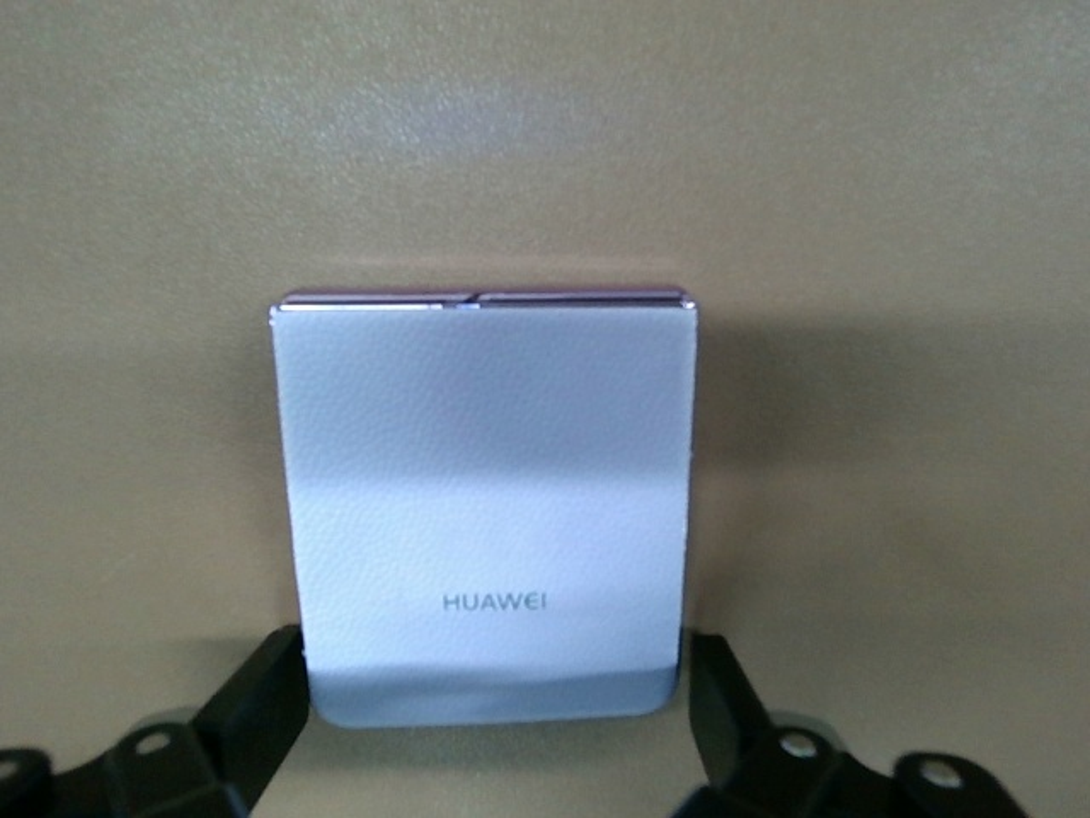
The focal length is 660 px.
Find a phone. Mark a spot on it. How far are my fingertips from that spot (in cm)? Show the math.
Where the fingertips would meet: at (505, 651), depth ~ 16.4 cm
Phone: at (486, 495), depth ~ 12.6 cm
Forward = object depth - fingertip depth = 12.6 - 16.4 = -3.8 cm
Right of the fingertips ~ -0.1 cm
Down from the fingertips ~ -4.4 cm
Total distance = sqrt(forward**2 + right**2 + down**2) = sqrt((-3.8)**2 + (-0.1)**2 + (-4.4)**2) = 5.8 cm
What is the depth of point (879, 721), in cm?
15.3
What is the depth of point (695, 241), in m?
0.13
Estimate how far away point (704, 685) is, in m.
0.13
